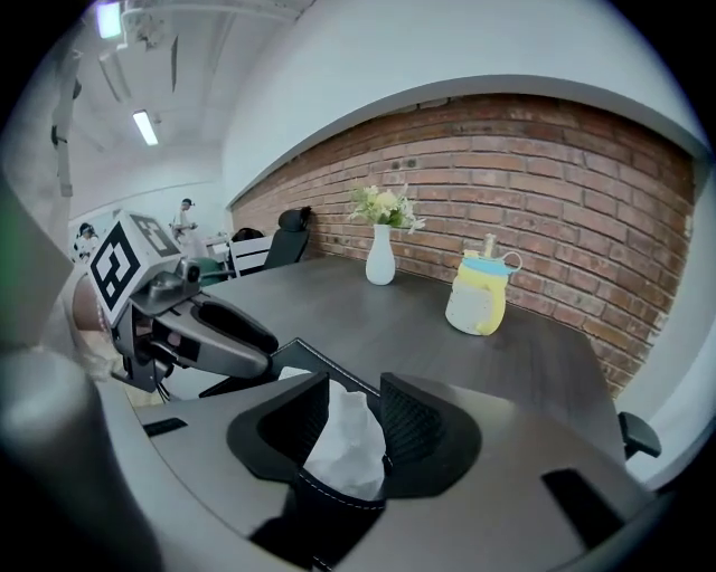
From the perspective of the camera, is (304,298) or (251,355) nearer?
(251,355)

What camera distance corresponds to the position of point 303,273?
69.8 centimetres

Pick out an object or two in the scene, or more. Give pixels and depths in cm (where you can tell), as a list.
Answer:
- tissue [346,440]
- blue lid [484,266]: 28.2 cm

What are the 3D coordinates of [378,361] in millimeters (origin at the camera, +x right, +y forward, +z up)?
(39, 280, -123)

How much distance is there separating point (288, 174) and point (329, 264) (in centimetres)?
91.1

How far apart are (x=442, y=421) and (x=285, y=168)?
1.57m

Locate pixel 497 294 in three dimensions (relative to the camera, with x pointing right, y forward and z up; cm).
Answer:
(26.5, 26.5, -0.7)

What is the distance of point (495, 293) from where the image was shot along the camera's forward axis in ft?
0.88

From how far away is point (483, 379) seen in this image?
0.742ft

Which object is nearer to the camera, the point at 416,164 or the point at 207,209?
the point at 416,164

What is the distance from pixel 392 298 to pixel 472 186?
45.8 centimetres

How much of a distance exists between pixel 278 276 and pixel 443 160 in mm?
768

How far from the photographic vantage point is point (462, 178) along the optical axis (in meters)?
0.44

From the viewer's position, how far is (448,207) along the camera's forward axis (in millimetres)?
512

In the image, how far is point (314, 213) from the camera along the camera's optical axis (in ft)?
3.35

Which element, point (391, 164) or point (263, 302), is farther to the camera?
point (391, 164)

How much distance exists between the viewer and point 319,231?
104.3 centimetres

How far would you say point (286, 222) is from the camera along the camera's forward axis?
1044 millimetres
